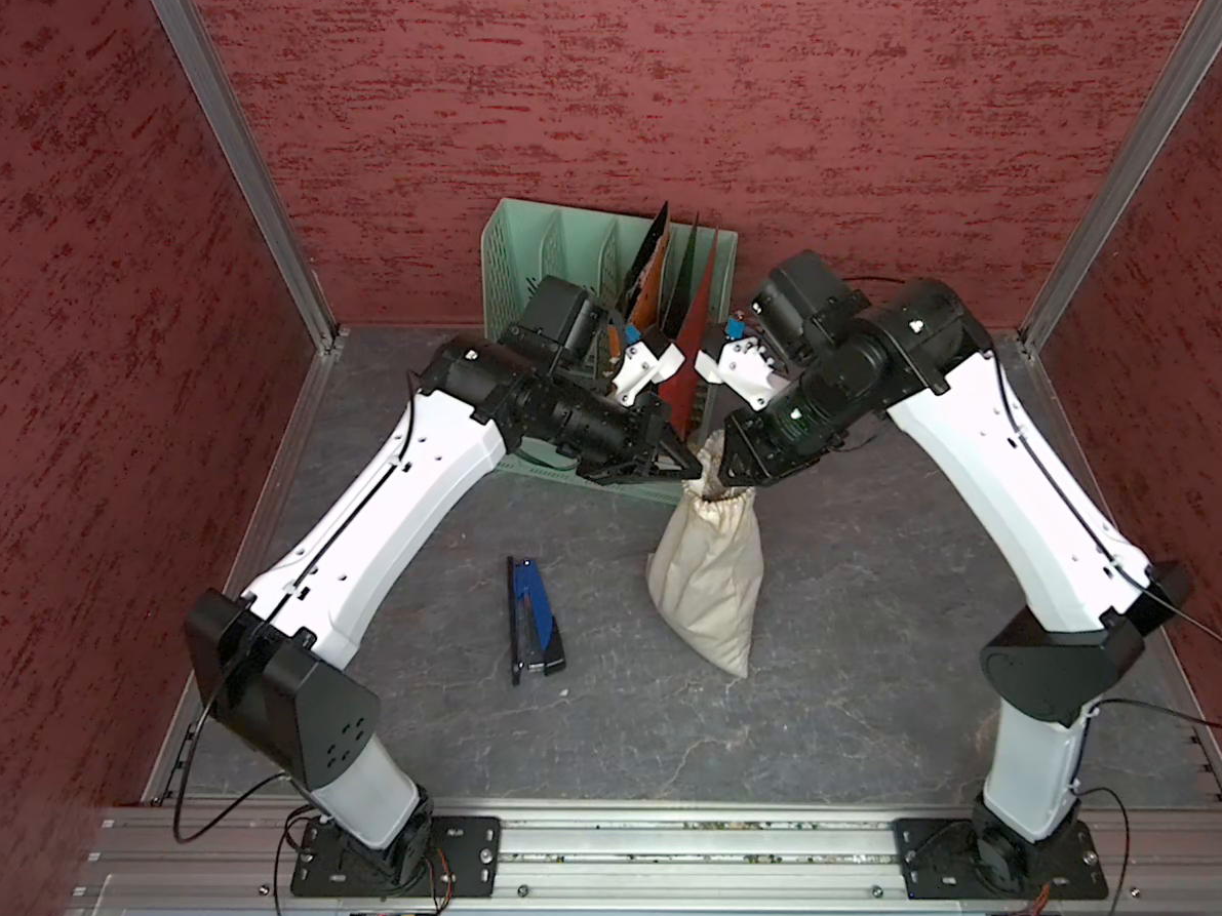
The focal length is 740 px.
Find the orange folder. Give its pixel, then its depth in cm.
(651, 281), 86.2 cm
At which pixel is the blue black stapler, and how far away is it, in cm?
(536, 644), 87.2 cm
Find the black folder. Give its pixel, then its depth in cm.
(633, 284), 85.1 cm
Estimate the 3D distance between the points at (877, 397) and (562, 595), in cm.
56.6
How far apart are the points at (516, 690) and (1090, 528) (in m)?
0.639
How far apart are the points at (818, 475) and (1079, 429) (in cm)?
45.8
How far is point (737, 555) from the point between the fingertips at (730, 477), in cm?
10.4
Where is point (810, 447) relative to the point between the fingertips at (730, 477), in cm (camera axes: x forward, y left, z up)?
-10.2, -5.3, 3.5
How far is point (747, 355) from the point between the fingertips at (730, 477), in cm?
12.6
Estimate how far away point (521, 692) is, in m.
0.865
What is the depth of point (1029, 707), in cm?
51.9
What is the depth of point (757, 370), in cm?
64.0
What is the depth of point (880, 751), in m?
0.828
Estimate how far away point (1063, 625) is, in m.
0.471
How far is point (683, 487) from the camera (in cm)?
68.6
